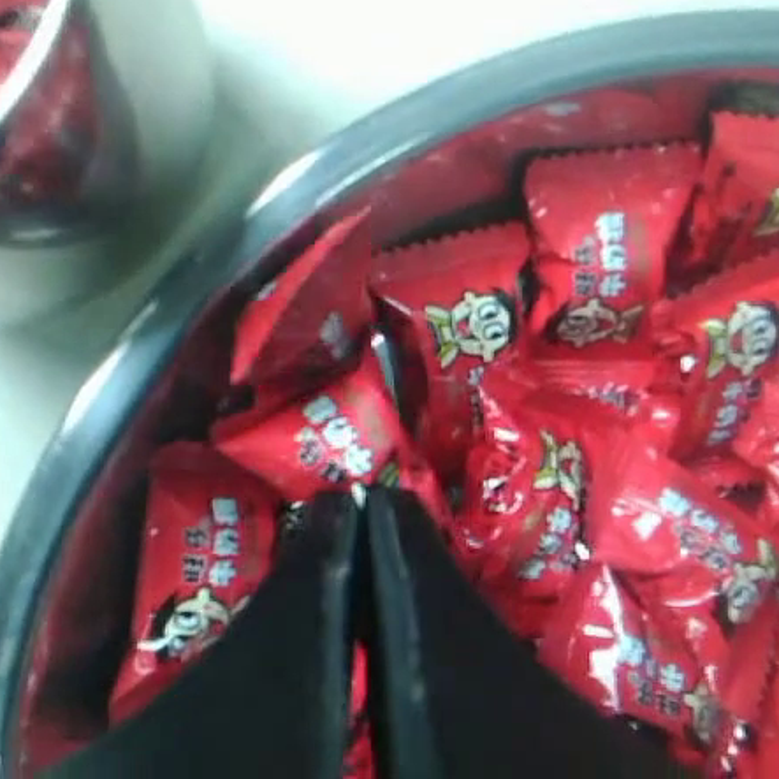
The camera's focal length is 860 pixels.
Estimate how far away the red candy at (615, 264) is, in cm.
14.9
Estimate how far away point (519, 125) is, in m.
0.13
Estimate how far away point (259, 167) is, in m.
0.16
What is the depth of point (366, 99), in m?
0.17
